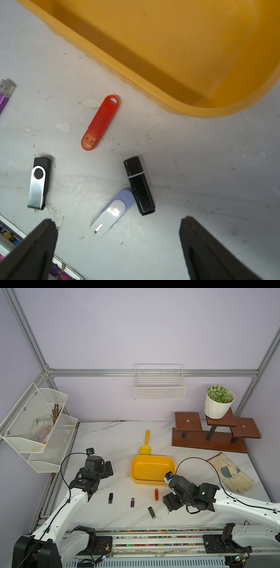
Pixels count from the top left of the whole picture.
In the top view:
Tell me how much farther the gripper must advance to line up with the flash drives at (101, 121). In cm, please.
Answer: Approximately 10 centimeters.
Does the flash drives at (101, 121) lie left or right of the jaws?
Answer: Left.
